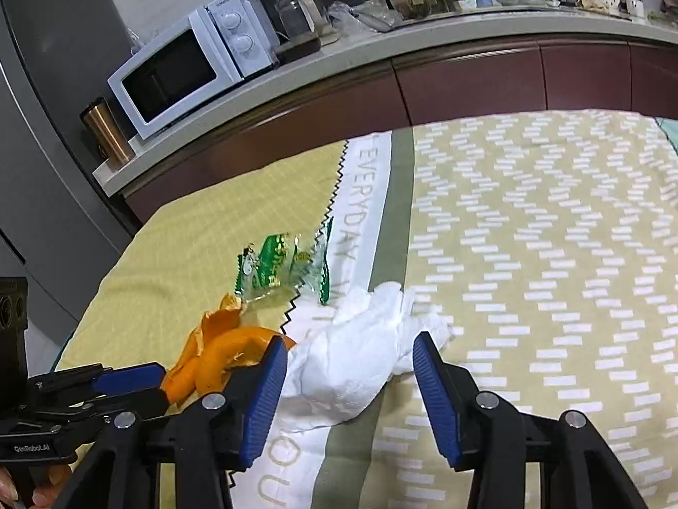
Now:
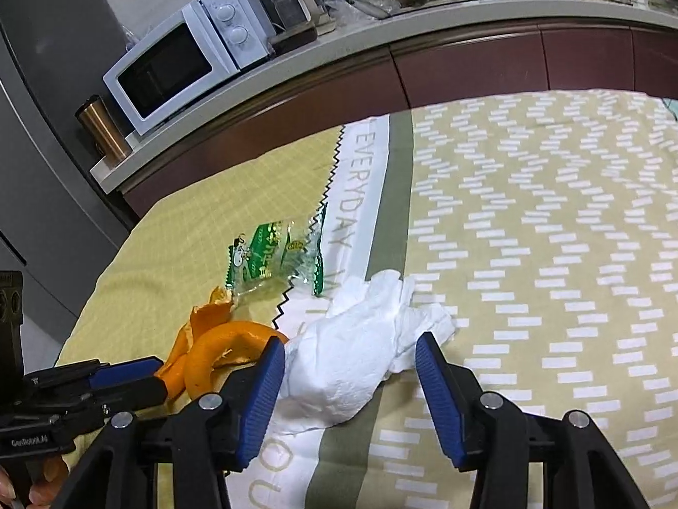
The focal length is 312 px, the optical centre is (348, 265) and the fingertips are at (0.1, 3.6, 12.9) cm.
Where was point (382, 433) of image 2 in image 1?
[384, 429]
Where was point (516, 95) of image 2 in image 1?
[513, 115]
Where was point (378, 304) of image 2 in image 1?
[382, 313]
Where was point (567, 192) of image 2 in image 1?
[558, 210]
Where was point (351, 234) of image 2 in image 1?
[355, 247]
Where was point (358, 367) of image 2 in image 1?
[366, 369]
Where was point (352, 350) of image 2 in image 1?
[360, 354]
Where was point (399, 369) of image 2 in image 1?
[400, 371]
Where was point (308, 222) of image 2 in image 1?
[314, 235]
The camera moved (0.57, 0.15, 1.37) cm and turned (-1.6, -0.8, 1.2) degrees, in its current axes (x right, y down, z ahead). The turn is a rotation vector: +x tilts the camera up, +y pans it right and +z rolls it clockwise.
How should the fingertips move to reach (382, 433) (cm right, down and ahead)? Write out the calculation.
In image 1: (384, 429)
Lens distortion: too large to triangulate
Estimated depth ≈ 11.6 cm
Right of the camera ≈ 1.4 cm
Down from the camera ≈ 7.0 cm
From the fingertips = (right, down, depth) - fingertips = (1.4, 7.0, 11.6) - (0.1, 3.6, 12.9) = (1.3, 3.4, -1.3) cm
Between the fingers? no
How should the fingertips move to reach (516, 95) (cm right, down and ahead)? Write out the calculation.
In image 1: (513, 115)
Lens distortion: too large to triangulate
Estimated depth ≈ 22.7 cm
Right of the camera ≈ 15.6 cm
Down from the camera ≈ -15.8 cm
From the fingertips = (right, down, depth) - fingertips = (15.6, -15.8, 22.7) - (0.1, 3.6, 12.9) = (15.5, -19.4, 9.8) cm
Between the fingers? no
